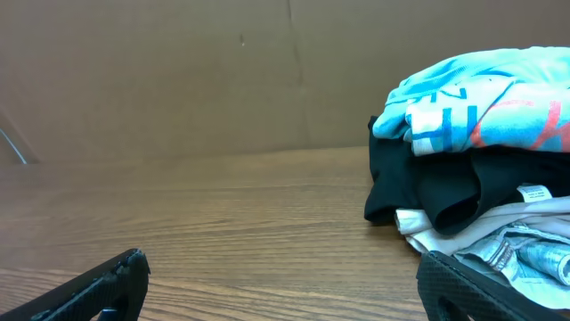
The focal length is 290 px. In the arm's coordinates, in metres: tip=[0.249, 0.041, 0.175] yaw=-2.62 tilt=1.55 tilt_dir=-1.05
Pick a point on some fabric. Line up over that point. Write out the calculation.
Fabric: at (456, 184)
Spot straight below the gripper: below the picture
Gap right in the picture ≈ 0.156 m
Gap up in the picture ≈ 0.171 m
Picture right, in the arm's axes = (cos(yaw), sin(yaw)) = (cos(-2.62), sin(-2.62)) = (-0.867, -0.498)
Picture up, in the arm's axes = (-sin(yaw), cos(yaw)) = (0.498, -0.867)
Move = gap right · picture right + gap up · picture up = 0.156 · (-0.867, -0.498) + 0.171 · (0.498, -0.867) = (-0.050, -0.226) m
New position = tip + move = (0.249, 0.041) + (-0.050, -0.226) = (0.199, -0.185) m
Length of the move = √((-0.050)² + (-0.226)²) = 0.231 m
Lined up already (within 0.02 m)? 0.231 ≥ 0.02, so no
